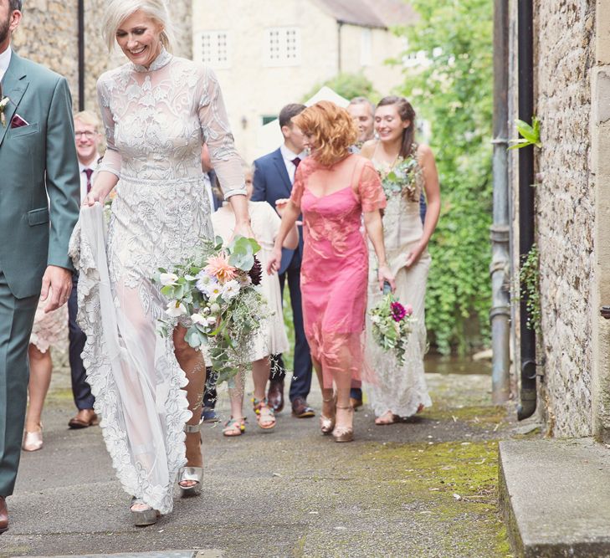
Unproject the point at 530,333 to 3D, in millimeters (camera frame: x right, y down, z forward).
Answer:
(1445, 349, 7137)

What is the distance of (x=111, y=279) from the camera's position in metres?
4.77

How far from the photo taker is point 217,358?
4719mm

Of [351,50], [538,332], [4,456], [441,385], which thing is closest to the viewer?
[4,456]

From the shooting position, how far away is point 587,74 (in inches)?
190

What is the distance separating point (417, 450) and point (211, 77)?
8.54 ft

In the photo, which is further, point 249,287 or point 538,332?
point 538,332

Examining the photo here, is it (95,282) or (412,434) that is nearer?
(95,282)

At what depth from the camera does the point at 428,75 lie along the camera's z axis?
73.4 feet

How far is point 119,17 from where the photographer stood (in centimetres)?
465

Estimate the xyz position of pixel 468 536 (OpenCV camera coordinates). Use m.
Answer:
(0.59, 0.93, 4.03)

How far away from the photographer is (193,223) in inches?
193

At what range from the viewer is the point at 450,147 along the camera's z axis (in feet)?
69.0

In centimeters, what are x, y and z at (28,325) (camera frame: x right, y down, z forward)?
(-115, 20, 465)

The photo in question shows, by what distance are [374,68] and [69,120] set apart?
36.2 m

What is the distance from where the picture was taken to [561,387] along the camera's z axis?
584 cm

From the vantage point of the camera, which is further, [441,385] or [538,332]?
[441,385]

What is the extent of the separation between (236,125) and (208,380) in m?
35.2

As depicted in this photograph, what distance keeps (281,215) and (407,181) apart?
0.92 metres

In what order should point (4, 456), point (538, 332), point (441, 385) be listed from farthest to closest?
point (441, 385), point (538, 332), point (4, 456)

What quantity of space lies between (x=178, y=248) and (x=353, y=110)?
14.0ft

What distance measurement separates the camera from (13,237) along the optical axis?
454 cm

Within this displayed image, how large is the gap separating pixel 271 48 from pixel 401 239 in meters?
33.1
